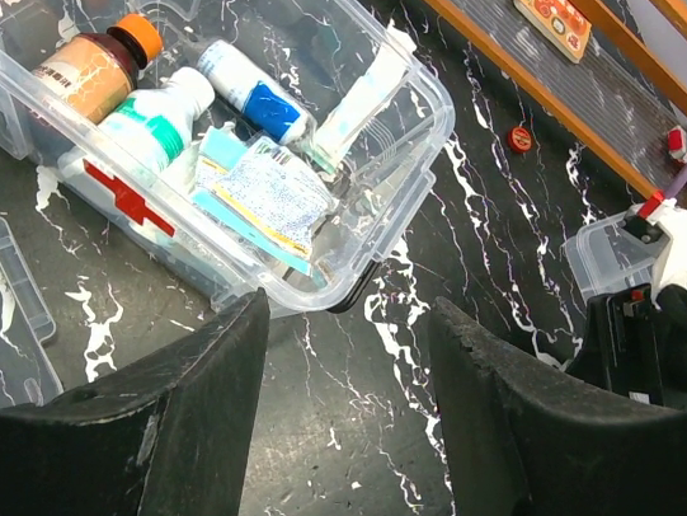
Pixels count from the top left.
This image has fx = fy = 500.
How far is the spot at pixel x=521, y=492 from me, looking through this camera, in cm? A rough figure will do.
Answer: 7cm
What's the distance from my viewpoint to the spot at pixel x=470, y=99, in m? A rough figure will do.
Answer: 0.47m
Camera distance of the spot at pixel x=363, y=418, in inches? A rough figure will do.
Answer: 14in
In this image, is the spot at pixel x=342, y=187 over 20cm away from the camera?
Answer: Yes
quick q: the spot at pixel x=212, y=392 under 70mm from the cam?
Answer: No
